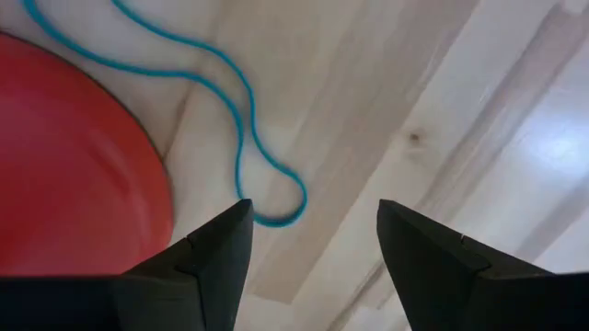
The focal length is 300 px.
how far from the red disc are the gripper tips right now
[meters] Answer: 0.091 meters.
